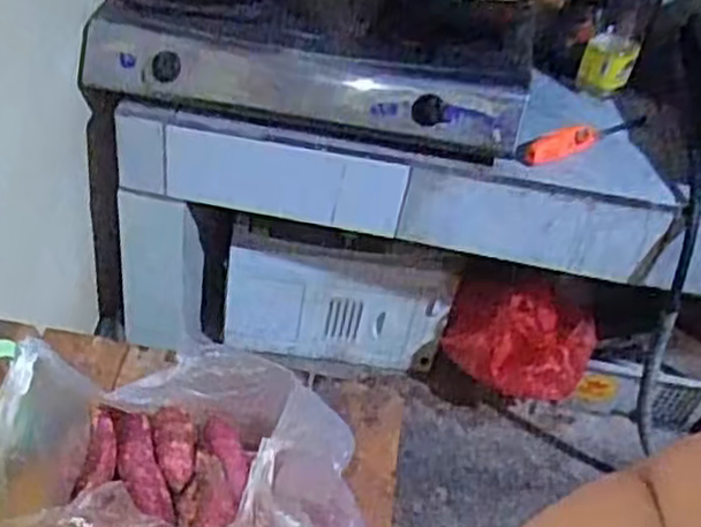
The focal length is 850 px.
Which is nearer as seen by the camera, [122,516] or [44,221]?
[122,516]

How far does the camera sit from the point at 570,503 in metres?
0.39

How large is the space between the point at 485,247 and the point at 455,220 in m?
0.08

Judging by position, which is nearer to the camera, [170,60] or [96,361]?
[96,361]

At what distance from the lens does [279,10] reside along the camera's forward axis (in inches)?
52.51

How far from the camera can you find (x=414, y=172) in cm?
139.5

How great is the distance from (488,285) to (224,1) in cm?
69.0

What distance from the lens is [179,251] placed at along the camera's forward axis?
1.55 m

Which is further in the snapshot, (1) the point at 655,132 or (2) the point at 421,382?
(2) the point at 421,382

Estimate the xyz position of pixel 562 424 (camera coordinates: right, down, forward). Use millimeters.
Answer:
(435, 340, 1823)

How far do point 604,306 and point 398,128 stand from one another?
1.891ft

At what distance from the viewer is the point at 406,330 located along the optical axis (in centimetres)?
177.7

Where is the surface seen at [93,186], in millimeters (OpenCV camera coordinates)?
(-439, -134, 1429)

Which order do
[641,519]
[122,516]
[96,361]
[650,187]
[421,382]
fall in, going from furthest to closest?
[421,382] → [650,187] → [96,361] → [122,516] → [641,519]

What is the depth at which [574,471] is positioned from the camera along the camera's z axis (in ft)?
5.67

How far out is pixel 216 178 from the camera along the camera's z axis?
1.41 m

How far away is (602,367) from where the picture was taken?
5.734 feet

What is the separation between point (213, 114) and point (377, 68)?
10.93 inches

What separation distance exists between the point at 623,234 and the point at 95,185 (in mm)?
863

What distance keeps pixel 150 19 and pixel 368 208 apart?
456mm

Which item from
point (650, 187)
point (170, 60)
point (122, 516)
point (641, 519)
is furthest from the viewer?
point (650, 187)

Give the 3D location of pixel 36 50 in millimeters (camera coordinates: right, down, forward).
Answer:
(-488, -331, 1304)

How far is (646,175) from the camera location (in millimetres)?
1476
